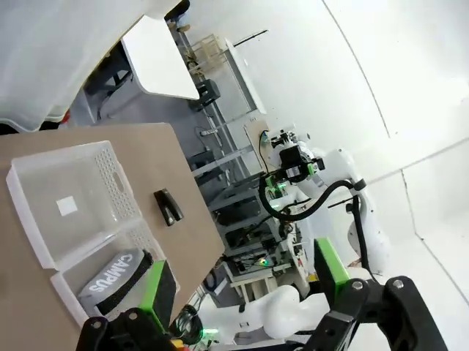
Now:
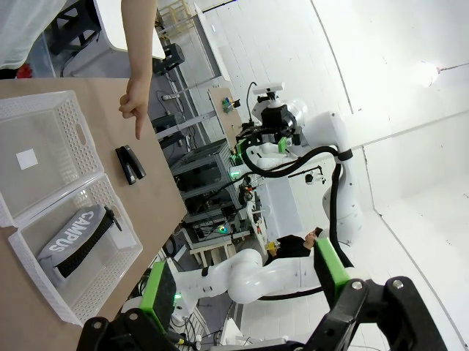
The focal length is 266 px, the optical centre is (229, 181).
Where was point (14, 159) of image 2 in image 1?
[54, 206]
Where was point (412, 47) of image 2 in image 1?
[441, 62]
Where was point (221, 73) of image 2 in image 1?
[257, 106]
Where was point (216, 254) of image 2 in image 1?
[257, 286]
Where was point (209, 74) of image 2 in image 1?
[245, 108]
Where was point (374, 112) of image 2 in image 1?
[410, 135]
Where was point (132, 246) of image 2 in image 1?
hidden
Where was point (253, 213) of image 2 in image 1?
[294, 245]
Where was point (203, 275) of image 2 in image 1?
[240, 311]
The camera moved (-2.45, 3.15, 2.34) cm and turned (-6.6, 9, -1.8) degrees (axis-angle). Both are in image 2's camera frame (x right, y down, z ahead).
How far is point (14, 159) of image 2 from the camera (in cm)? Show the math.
Match in image 1: (54, 206)
Lens distortion: too large to triangulate
Estimated depth ≈ 41.1 cm
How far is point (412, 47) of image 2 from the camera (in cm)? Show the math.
Match in image 1: (441, 62)
Lens distortion: too large to triangulate
Estimated depth ≈ 309.6 cm
